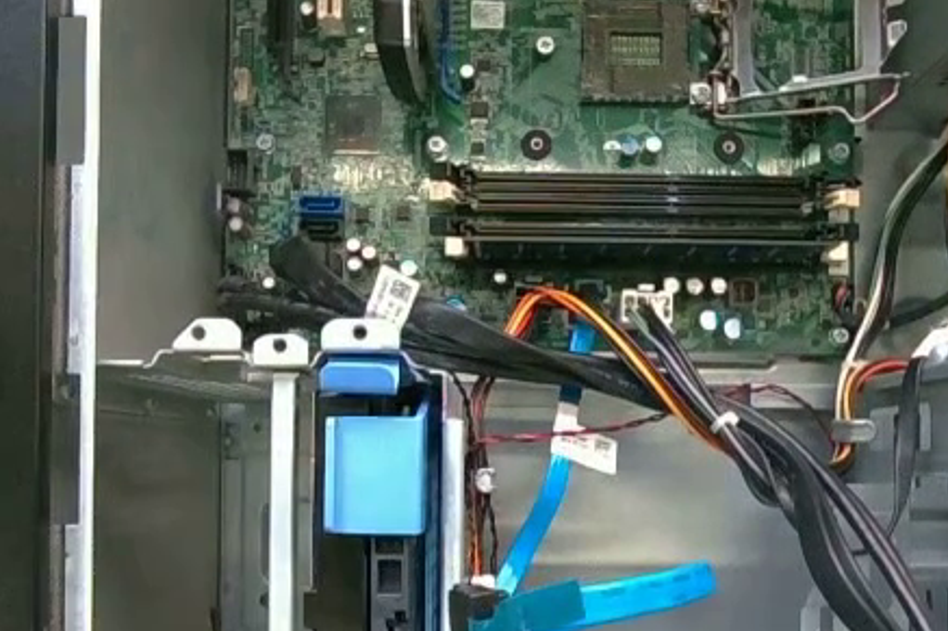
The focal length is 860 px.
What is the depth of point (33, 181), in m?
0.17
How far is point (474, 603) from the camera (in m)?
0.15
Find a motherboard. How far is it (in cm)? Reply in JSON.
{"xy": [469, 107], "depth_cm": 33.3}
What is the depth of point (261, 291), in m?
0.29
